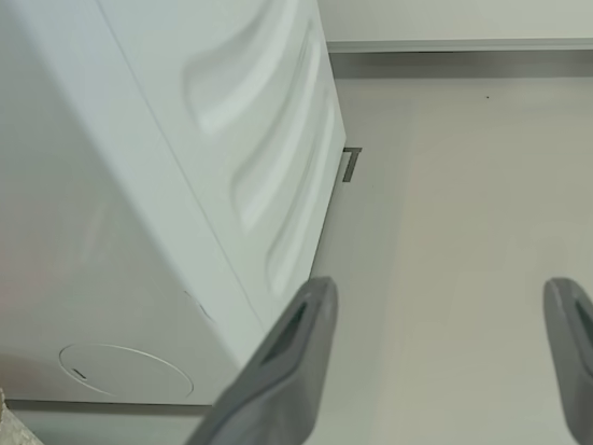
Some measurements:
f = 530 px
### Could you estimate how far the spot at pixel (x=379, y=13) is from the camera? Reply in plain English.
84.1 cm or so.

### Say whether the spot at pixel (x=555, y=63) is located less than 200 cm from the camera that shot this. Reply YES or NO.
YES

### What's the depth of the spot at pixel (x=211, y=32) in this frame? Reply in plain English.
I'd estimate 40.6 cm.

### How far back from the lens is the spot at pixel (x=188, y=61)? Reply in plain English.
The spot at pixel (x=188, y=61) sits about 37.5 cm away.

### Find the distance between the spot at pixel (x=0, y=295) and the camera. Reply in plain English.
That's 42.5 cm.

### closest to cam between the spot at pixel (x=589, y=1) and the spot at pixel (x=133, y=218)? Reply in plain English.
The closer one is the spot at pixel (x=133, y=218).

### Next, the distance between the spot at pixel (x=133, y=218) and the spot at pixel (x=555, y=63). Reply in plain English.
approx 81.7 cm

